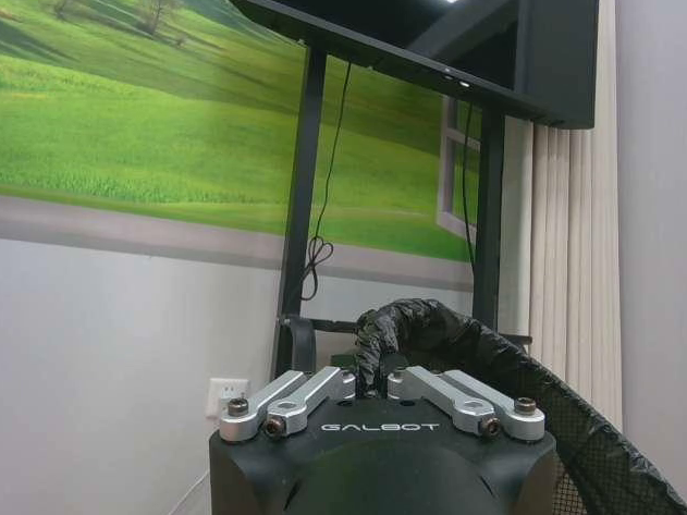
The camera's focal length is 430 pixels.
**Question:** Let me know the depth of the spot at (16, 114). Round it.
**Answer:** Around 86 cm.

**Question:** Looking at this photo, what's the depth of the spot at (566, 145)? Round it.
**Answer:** Around 122 cm.

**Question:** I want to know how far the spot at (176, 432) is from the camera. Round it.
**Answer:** Around 91 cm.

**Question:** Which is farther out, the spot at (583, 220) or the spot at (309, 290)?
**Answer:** The spot at (583, 220).

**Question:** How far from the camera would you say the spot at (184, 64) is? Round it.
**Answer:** Around 99 cm.

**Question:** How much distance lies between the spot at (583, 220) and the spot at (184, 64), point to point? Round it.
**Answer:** Around 112 cm.

